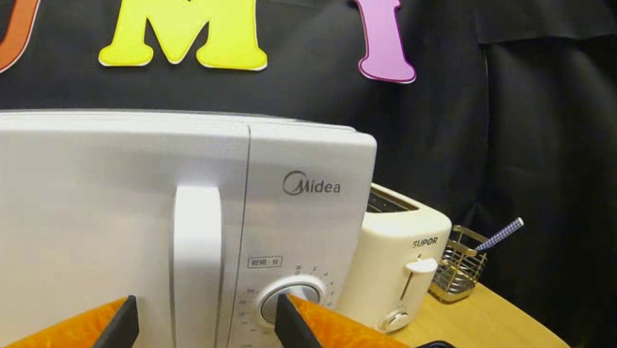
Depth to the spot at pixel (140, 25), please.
18.3 inches
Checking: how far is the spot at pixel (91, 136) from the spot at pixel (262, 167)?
3.1 inches
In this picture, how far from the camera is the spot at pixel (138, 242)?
4.8 inches
